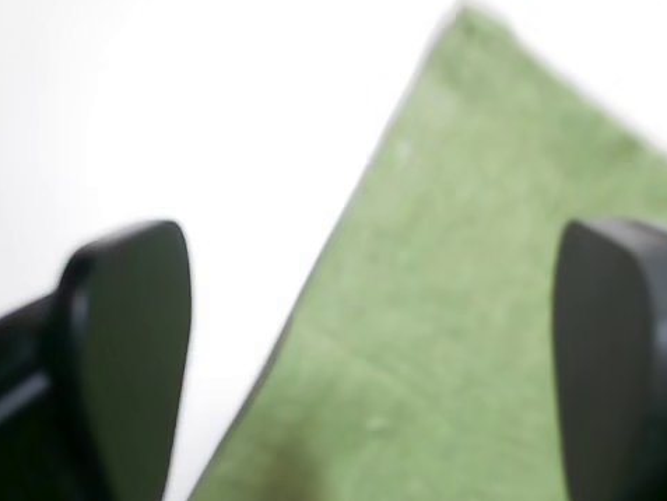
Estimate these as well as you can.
Not the pixel distance, the real one: how far is the point at (218, 220) from the point at (660, 210)?
=> The distance is about 6.1 inches.
Not the pixel distance, the real one: how far is the point at (509, 55) from the point at (287, 486)?
=> The distance is about 6.4 inches.
Not the pixel distance, the real one: how far is the point at (66, 451) from the point at (428, 35)?
=> The distance is about 8.4 inches.
Is the point at (287, 486) in excess of 4 inches from the lens?
=> yes
How far is the point at (660, 210) beyond the point at (66, 451) as seen from the camera?
=> I'd say 7.2 inches.
Quick one: the point at (509, 55) or the point at (218, 220), which is farther out from the camera?
=> My answer is the point at (509, 55).
